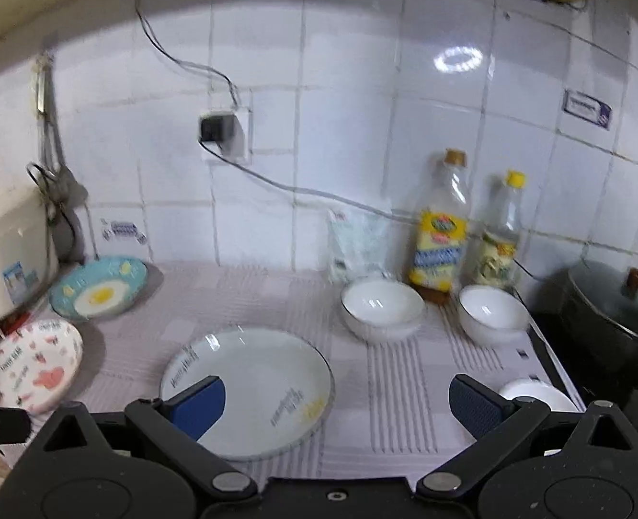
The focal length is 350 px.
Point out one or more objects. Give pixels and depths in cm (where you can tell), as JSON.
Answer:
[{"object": "blue egg plate", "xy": [100, 293], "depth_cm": 55.8}, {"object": "white plate", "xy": [248, 391], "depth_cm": 39.7}, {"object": "dark lidded pot", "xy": [620, 321], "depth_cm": 39.1}, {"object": "pink rabbit plate", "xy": [30, 364]}]

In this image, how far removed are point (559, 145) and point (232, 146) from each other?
569 mm

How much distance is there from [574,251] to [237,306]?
2.174ft

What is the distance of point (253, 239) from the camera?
0.643 metres

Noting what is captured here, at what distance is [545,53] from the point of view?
43.1cm

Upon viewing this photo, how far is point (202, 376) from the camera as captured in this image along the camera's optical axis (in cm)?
41.0

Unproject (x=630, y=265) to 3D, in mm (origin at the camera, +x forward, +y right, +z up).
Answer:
(591, 721, 11)

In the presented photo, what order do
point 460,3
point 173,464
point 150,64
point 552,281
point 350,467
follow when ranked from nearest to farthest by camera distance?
point 173,464, point 350,467, point 460,3, point 150,64, point 552,281

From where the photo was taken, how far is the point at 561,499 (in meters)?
0.039

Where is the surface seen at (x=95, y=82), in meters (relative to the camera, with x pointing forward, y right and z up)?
(0.506, -0.415, 0.341)

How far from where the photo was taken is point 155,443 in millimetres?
63

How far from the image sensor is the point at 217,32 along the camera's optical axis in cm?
46.8

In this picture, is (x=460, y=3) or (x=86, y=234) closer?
(x=460, y=3)

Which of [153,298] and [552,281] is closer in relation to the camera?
[153,298]

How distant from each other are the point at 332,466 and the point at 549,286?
0.598m

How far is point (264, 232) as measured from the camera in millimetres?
635

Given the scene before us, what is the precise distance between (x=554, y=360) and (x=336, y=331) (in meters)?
0.355

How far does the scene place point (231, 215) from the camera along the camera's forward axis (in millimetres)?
623
